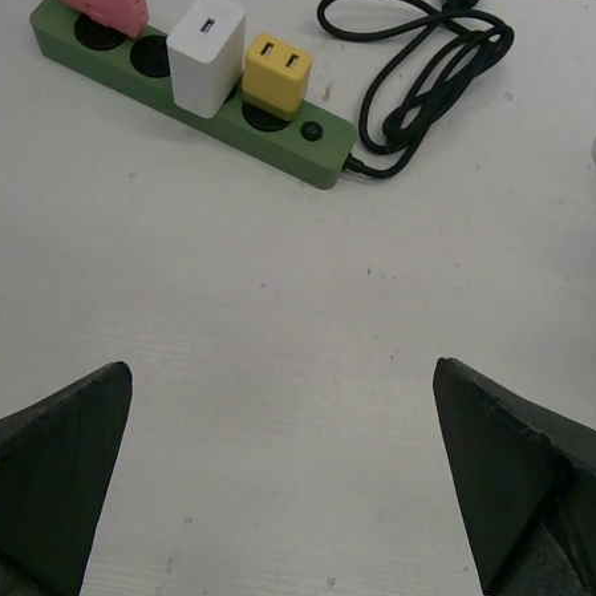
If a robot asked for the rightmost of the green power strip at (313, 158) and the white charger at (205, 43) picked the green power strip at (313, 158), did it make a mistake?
no
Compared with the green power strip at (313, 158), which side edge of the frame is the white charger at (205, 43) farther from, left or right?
right
